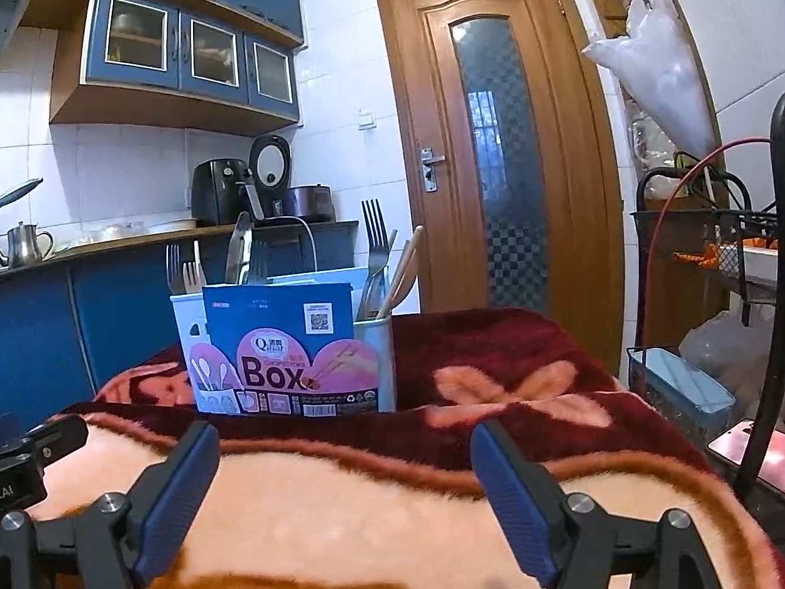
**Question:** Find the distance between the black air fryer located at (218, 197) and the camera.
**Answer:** around 125.2 cm

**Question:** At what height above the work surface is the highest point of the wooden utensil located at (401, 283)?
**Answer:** around 12.4 cm

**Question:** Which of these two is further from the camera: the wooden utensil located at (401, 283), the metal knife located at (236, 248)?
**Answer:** the metal knife

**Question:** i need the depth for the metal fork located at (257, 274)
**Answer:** around 35.6 cm

